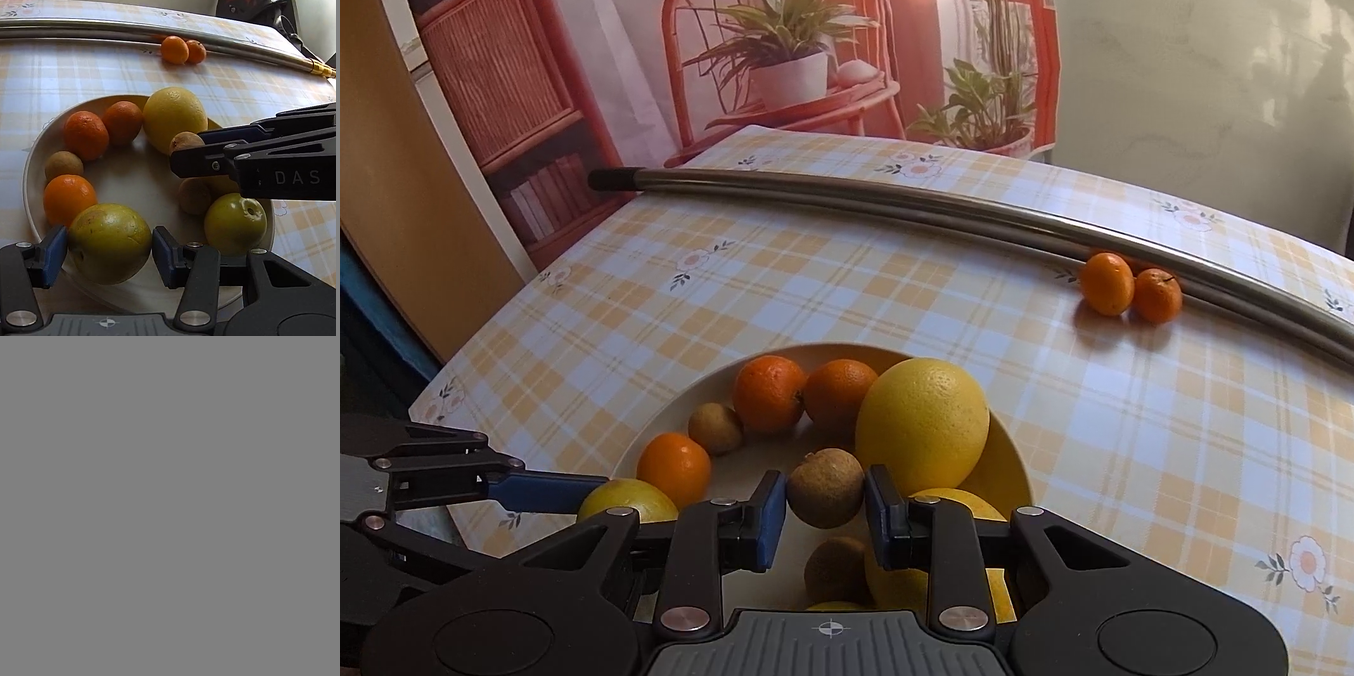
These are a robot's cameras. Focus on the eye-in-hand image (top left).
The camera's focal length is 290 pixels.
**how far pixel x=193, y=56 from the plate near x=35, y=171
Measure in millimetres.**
283 millimetres

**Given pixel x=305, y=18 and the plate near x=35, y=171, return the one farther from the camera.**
Pixel x=305, y=18

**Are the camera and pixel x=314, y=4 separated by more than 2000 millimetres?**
No

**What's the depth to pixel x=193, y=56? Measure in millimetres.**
388 millimetres

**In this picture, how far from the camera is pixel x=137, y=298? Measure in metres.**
0.165 metres

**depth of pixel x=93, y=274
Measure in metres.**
0.132 metres

